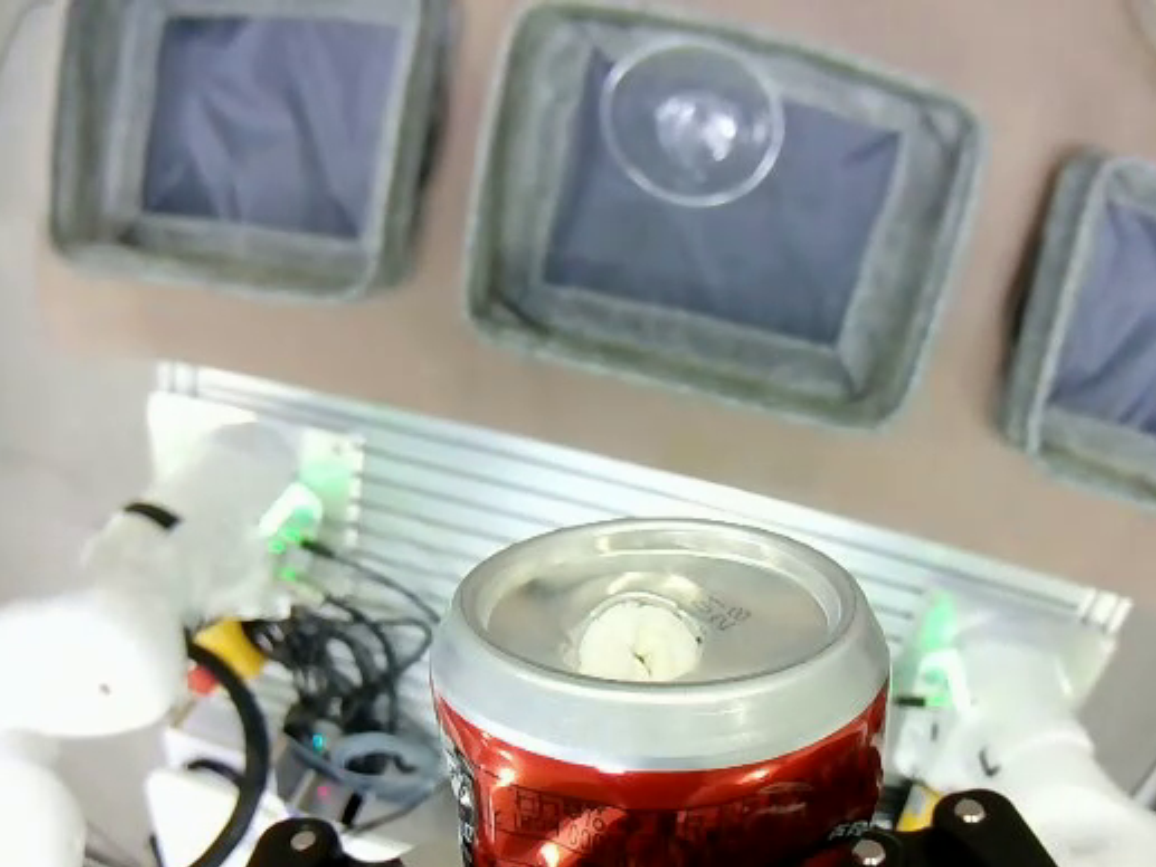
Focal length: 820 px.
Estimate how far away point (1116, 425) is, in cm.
53.9
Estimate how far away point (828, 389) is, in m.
0.548
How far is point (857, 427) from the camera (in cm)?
49.4
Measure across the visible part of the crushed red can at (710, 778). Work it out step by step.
True size ~ 6.0 cm
Opposite edges: (452, 778), (879, 778)
Size in pixels = 879 - 452 = 427 px
